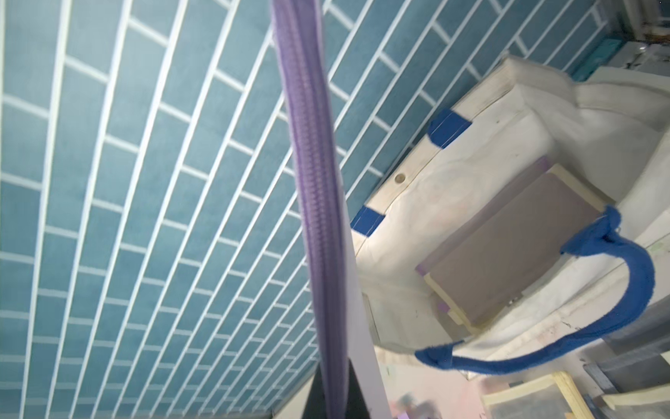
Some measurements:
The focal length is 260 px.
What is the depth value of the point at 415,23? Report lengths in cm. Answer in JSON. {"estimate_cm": 33.2}
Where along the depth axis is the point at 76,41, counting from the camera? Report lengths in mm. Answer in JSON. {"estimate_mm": 250}
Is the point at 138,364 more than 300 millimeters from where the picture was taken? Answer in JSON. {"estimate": true}
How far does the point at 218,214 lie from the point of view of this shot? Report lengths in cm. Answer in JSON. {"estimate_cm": 39.2}
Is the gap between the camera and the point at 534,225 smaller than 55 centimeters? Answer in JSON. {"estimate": true}
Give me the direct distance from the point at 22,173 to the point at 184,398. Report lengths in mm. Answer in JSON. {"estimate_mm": 603}
